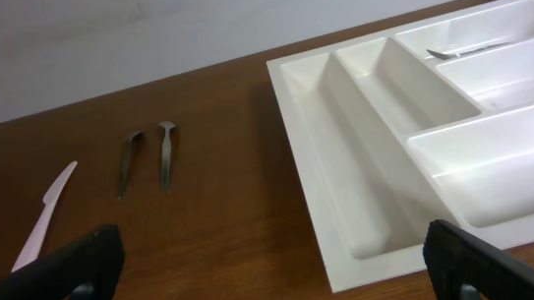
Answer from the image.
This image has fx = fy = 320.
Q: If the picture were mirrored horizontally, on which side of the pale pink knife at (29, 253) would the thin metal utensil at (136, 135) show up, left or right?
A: left
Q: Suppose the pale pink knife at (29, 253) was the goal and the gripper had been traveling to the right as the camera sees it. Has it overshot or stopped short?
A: overshot
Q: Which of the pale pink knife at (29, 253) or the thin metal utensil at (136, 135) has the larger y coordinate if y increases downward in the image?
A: the pale pink knife
